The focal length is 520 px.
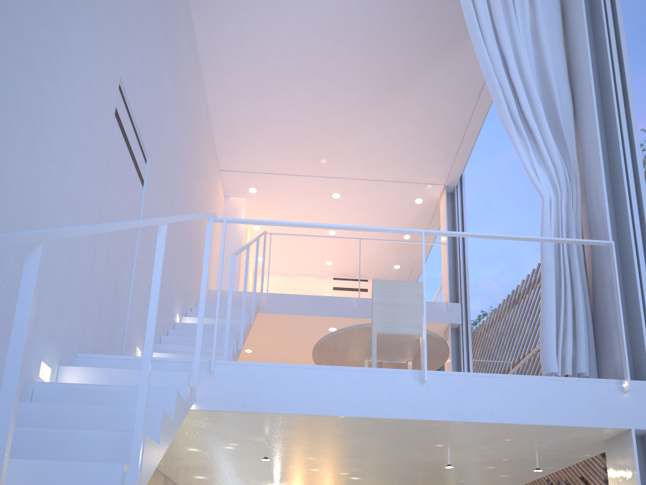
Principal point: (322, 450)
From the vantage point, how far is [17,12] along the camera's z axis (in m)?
1.20

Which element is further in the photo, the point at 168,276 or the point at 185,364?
the point at 168,276

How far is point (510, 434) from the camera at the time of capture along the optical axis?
174 centimetres

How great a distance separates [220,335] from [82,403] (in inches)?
55.0

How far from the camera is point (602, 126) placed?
78.9 inches

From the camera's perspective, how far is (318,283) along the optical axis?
5.28 meters

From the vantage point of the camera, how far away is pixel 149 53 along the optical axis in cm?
217

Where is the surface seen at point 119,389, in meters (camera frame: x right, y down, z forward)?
(-0.53, -0.16, 1.35)

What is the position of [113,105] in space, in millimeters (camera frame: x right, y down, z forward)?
(-727, -1196, 1798)

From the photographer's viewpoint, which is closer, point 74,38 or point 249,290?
point 74,38

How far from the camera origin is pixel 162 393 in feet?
4.44

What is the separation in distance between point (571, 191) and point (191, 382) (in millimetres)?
1611

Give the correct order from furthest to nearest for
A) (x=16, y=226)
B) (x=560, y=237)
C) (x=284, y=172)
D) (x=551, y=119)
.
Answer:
(x=284, y=172), (x=551, y=119), (x=560, y=237), (x=16, y=226)

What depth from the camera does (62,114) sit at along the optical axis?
1436 mm

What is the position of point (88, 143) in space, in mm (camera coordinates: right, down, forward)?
(-729, -956, 1614)

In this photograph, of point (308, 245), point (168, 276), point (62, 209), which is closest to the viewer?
point (62, 209)

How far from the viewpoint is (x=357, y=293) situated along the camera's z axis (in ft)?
17.3

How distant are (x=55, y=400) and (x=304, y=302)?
263 cm

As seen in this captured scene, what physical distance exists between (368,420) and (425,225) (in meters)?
3.50

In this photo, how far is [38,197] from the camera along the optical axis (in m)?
1.33

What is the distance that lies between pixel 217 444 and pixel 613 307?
4.86 feet

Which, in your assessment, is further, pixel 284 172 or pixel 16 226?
pixel 284 172

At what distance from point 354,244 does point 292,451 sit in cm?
333
